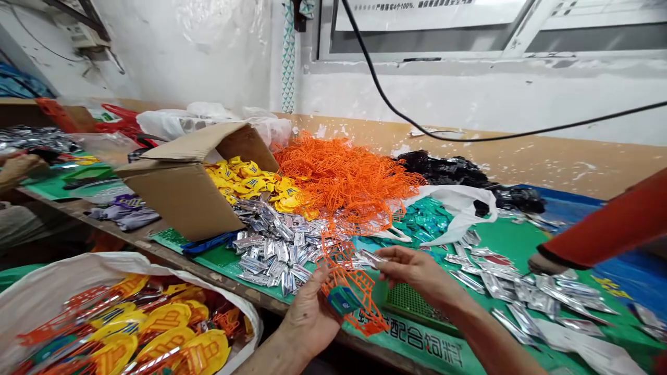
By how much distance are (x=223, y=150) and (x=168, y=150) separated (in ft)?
0.932

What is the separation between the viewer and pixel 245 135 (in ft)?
1.743

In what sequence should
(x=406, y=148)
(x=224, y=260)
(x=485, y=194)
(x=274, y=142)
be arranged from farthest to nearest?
(x=406, y=148)
(x=274, y=142)
(x=485, y=194)
(x=224, y=260)

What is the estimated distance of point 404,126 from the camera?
2.571 ft

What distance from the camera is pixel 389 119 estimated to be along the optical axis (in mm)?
791

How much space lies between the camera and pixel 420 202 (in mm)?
546

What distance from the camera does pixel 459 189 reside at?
0.525 metres

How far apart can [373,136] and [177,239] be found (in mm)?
937

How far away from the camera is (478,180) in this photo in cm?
65.7

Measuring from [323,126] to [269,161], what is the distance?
1.621ft

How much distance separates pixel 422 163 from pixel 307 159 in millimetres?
502

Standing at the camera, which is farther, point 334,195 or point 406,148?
point 406,148

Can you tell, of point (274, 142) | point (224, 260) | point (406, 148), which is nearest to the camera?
point (224, 260)

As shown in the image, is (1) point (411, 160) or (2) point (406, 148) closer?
(1) point (411, 160)

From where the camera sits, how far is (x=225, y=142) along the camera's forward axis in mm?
545

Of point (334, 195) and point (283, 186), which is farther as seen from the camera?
point (283, 186)

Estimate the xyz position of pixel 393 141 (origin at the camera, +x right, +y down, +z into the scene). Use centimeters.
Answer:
(34.5, -32.8, 84.6)

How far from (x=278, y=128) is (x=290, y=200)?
1.421ft

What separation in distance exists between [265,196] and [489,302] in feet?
2.002

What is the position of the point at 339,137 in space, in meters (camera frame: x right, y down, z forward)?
(0.074, -0.392, 0.923)

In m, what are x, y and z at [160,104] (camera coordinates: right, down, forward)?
(-1.209, -0.835, 1.205)

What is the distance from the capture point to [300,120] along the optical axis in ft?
3.092

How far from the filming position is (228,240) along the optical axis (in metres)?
0.394
